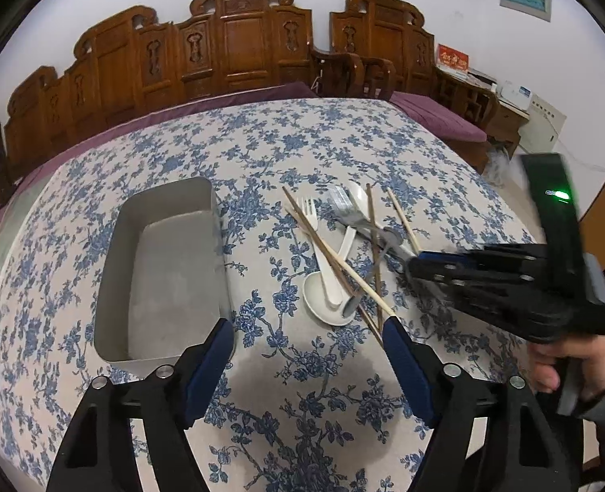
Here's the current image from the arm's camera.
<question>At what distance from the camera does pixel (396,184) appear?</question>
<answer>Its depth is about 14.3 in.</answer>
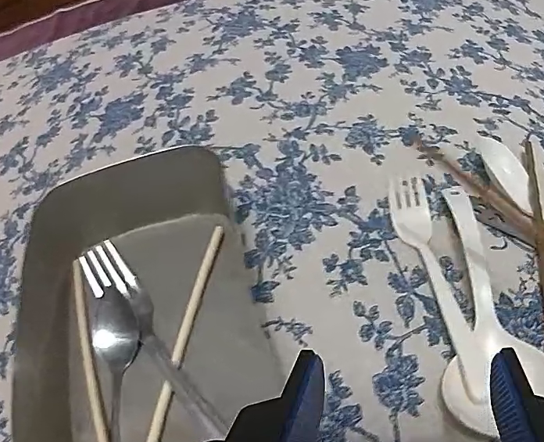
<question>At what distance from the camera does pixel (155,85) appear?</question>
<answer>Its depth is about 17.9 in.</answer>
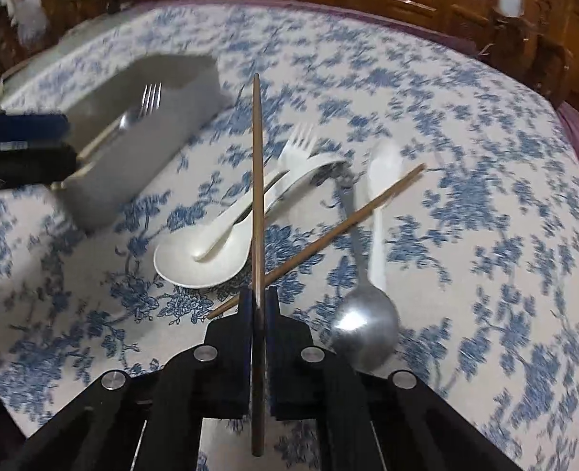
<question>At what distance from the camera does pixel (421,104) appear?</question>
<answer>Its depth is about 12.4 in.</answer>
